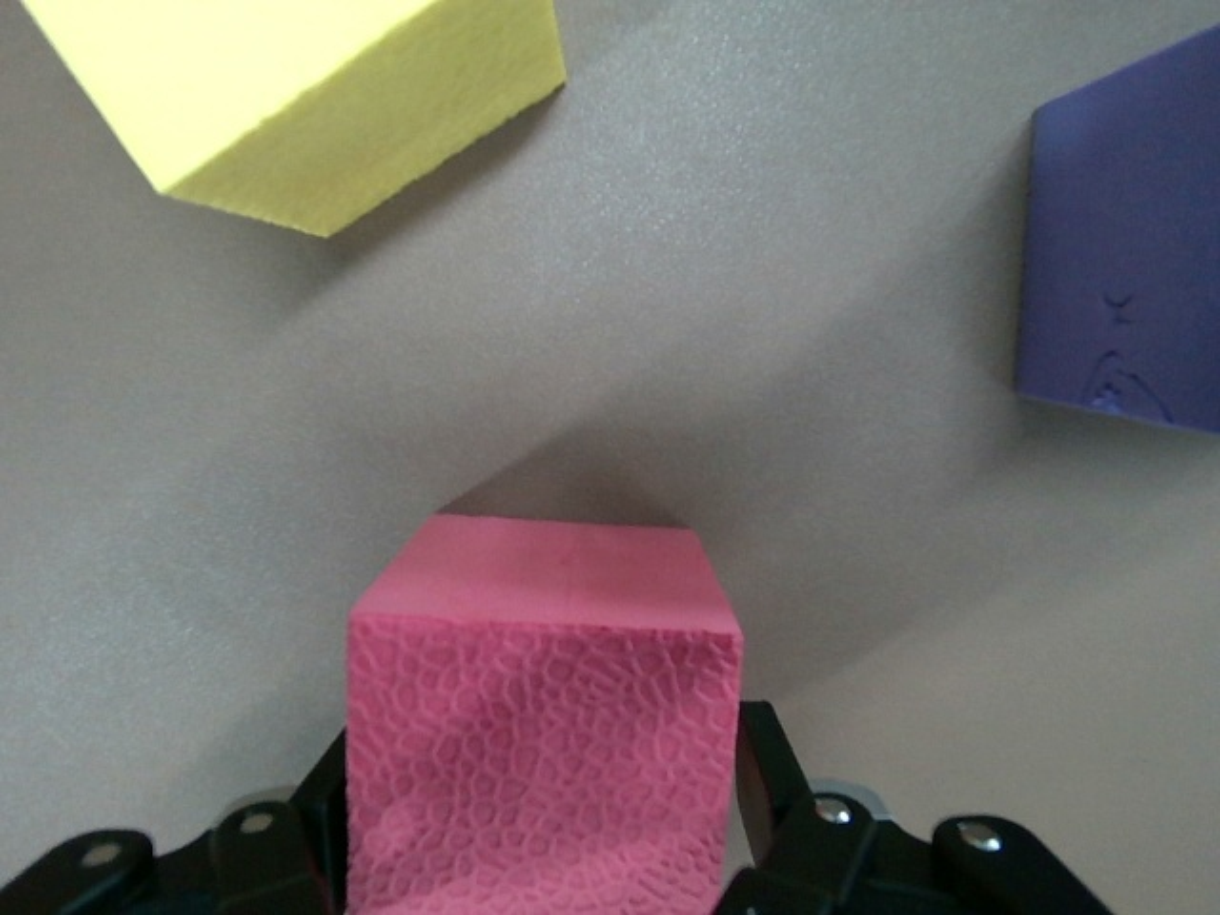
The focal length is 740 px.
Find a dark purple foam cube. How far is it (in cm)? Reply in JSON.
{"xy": [1125, 256], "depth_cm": 12.1}
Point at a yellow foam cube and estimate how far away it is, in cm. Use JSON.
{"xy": [315, 86], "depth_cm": 9.7}
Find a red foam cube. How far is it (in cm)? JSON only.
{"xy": [544, 715], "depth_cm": 11.0}
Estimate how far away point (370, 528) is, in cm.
16.4
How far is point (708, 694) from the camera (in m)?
0.11
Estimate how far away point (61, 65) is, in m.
0.14
